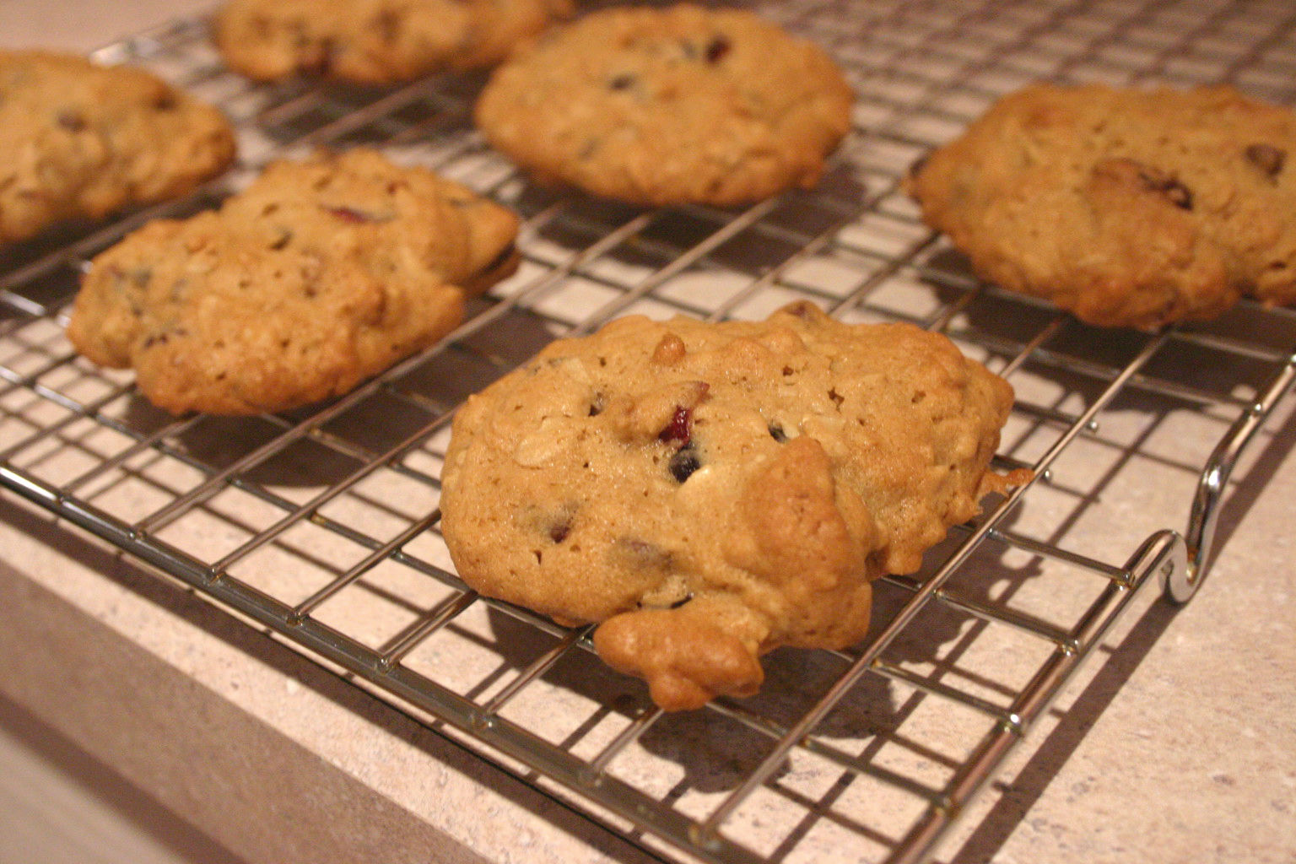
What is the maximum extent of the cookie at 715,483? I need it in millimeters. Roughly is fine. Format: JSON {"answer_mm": 74}
